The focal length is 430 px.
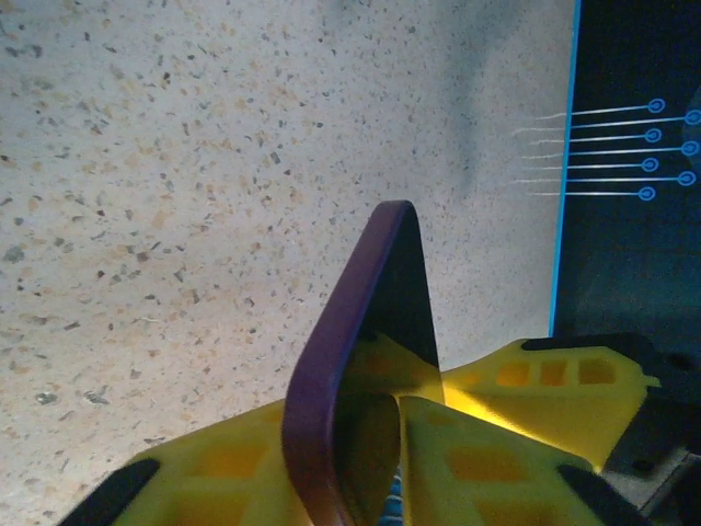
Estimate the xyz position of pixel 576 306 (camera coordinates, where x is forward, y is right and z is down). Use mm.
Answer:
(608, 325, 63)

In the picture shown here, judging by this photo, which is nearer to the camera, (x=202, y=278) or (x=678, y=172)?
(x=202, y=278)

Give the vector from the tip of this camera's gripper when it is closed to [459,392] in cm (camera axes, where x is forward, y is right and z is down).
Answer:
(5.0, 3.5, 0.9)

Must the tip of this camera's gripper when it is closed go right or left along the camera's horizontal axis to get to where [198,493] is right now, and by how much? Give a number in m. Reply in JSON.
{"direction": "left", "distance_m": 0.022}

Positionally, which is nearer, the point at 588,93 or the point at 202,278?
the point at 202,278

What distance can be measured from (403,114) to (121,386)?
0.18 metres

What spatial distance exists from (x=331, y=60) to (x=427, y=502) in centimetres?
16.3

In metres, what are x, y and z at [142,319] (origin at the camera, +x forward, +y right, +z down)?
(0.119, -0.058, 0.016)

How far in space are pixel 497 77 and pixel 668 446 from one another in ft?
0.91

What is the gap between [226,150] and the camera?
0.14 metres

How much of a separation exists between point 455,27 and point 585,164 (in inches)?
16.65

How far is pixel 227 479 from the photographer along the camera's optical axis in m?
0.06

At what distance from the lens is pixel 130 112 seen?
0.11 meters

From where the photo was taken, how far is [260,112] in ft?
0.48

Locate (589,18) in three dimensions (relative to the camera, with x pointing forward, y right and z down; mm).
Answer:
(575, 326, -333)

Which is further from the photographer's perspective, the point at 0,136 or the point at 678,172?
the point at 678,172

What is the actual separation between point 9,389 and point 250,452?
2.61 inches

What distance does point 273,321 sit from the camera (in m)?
0.16

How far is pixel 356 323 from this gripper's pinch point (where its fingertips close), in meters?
0.03

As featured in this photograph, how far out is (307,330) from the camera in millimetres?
175

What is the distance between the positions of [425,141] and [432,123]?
0.01 m

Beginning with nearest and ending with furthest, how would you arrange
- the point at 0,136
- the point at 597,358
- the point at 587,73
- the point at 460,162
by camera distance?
the point at 0,136
the point at 597,358
the point at 460,162
the point at 587,73

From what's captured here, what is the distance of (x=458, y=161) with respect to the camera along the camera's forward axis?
280mm

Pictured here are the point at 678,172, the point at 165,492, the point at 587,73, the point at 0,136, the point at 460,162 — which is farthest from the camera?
the point at 587,73

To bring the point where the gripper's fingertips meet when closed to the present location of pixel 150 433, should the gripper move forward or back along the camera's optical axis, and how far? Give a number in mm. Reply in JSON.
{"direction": "forward", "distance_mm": 31}

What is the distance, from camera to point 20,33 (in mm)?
91

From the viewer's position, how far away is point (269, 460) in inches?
2.63
